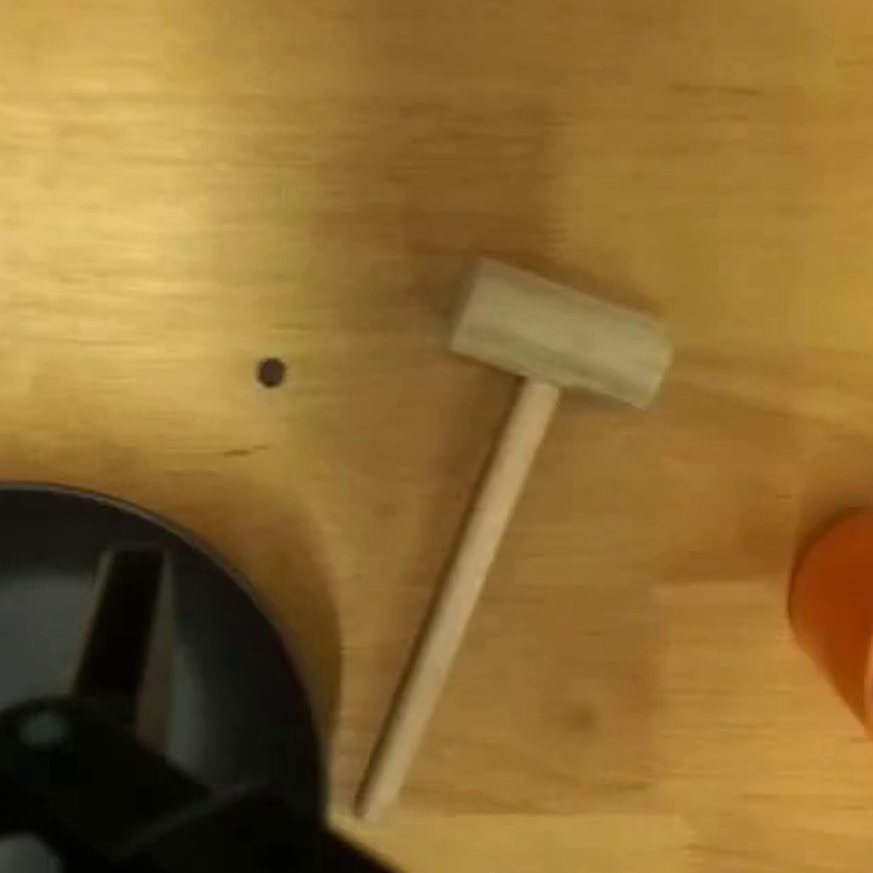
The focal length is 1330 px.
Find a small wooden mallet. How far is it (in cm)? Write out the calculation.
Pixel: (577, 342)
Edges: (365, 817), (581, 293)
Apparent size = sqrt((581 - 365)**2 + (817 - 293)**2) = 567 px
Real size ~ 17.8 cm
Depth = focal length * real size / apparent size = 1330 * 17.8 / 567 = 41.8 cm
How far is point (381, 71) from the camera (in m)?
0.41
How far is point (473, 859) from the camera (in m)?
0.44
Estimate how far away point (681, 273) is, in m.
0.41
